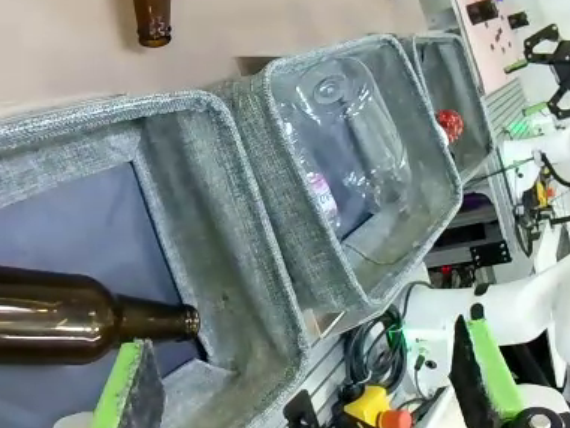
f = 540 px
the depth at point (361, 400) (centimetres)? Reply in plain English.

Along the camera's viewing axis, point (361, 400) is 77.4 centimetres out.

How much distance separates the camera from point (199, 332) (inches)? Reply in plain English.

Looking through the camera, point (199, 332) is about 16.3 inches away.

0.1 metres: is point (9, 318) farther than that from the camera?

Yes

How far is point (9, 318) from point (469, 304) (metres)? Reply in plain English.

The vector from point (9, 318) to point (469, 304) has a length of 0.804 metres.

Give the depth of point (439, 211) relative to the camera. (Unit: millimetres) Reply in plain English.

Seen from the camera, point (439, 211) lies at a depth of 629 millimetres.

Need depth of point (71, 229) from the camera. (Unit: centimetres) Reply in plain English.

The distance from the camera to point (71, 229) is 34.5 centimetres.

